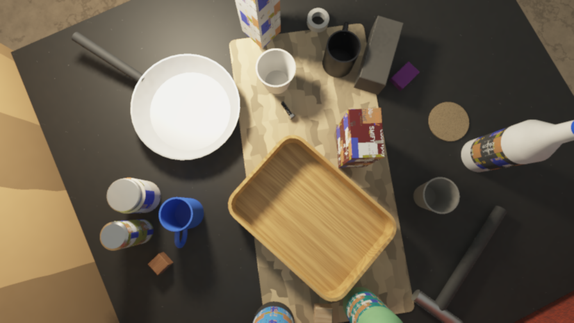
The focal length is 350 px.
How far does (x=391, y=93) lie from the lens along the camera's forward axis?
0.827 meters

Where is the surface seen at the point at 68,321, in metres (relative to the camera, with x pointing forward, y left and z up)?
(0.618, 0.384, -0.281)

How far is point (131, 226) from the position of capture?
680 mm

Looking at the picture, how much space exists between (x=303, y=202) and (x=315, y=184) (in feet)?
0.158

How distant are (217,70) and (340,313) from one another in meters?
0.603

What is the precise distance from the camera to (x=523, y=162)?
25.17 inches

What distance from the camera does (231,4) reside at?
0.853 metres

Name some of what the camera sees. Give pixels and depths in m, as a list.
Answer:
- bin [312, 217]: 0.783 m
- block [160, 263]: 0.743 m
- pan [179, 102]: 0.816 m
- mug [180, 216]: 0.783 m

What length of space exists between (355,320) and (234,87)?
0.533 meters

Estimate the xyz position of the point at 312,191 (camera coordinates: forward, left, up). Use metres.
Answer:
(0.791, -0.057, -0.069)

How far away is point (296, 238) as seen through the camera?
0.777 metres

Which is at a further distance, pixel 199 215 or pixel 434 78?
pixel 434 78

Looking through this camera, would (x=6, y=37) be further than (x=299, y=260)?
Yes

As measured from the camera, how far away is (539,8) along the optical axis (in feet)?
5.829

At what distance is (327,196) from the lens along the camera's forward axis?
790mm

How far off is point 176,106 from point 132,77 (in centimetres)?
11.1

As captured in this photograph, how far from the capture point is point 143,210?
2.396 ft

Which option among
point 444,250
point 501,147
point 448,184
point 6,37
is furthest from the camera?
point 6,37
